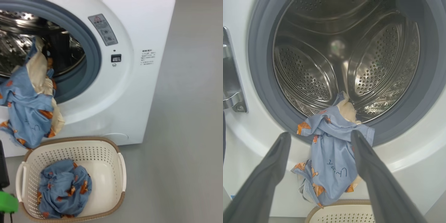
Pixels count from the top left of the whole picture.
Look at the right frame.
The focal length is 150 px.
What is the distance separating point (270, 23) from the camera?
21.4 cm

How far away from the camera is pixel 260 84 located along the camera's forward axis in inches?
9.91

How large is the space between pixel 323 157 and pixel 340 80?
0.41 metres

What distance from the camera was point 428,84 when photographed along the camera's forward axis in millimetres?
275

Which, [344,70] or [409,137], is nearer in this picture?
[409,137]

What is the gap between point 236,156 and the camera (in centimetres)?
30.4

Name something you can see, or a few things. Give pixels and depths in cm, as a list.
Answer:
- steel drum (343, 52): 58.1 cm

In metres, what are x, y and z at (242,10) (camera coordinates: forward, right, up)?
(0.201, -0.127, 0.140)

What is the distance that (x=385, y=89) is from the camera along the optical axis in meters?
0.63

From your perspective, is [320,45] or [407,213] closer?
[407,213]

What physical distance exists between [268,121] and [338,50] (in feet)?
1.33

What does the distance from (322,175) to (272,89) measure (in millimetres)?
185

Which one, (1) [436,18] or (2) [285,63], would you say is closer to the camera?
(1) [436,18]

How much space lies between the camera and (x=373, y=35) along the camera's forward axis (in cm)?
55.9

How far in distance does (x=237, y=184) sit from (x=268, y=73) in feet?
0.98

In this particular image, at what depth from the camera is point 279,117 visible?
287mm

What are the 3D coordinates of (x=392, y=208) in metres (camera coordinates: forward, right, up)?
(0.058, 0.023, -0.038)

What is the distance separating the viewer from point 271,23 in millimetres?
213
